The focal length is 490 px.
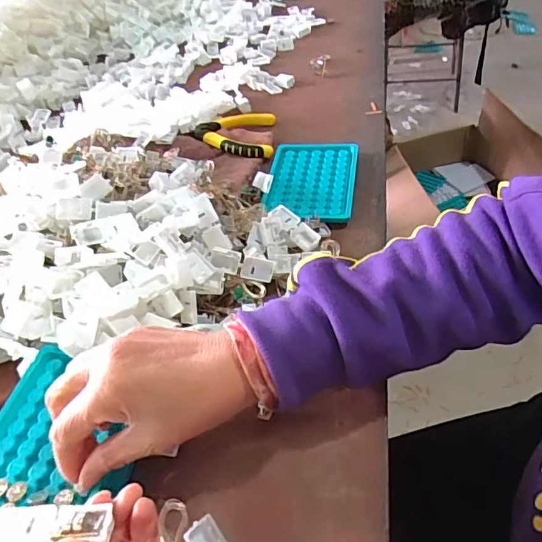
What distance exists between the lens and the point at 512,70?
204.9 centimetres

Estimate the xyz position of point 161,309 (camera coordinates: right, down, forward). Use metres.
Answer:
(-0.085, 0.029, 0.402)

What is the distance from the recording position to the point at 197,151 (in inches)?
23.28

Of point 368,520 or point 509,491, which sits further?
point 509,491

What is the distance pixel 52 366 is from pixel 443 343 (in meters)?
0.28

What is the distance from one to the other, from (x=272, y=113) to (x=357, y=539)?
0.51 meters

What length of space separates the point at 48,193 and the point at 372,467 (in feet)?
1.15

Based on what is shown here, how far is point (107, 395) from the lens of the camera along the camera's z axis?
0.916ft

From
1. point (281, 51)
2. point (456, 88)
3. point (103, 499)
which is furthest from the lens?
point (456, 88)

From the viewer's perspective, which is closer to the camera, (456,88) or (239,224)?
(239,224)

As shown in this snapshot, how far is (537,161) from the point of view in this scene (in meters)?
1.17

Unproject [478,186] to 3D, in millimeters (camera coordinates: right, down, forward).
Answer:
(657, -270, 1487)

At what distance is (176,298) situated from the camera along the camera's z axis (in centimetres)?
38.9

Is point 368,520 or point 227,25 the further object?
point 227,25

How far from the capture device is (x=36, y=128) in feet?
2.37

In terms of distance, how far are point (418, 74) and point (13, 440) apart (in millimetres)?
2280

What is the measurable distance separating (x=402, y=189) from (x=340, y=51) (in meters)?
0.66

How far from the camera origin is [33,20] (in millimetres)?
840

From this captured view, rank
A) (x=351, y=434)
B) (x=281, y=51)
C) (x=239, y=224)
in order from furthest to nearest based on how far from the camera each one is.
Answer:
(x=281, y=51)
(x=239, y=224)
(x=351, y=434)

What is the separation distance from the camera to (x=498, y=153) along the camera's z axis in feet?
4.77

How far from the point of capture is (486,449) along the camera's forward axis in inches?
20.83

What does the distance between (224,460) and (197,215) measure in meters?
0.20

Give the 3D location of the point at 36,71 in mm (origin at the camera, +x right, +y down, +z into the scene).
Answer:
(-382, -329, 817)
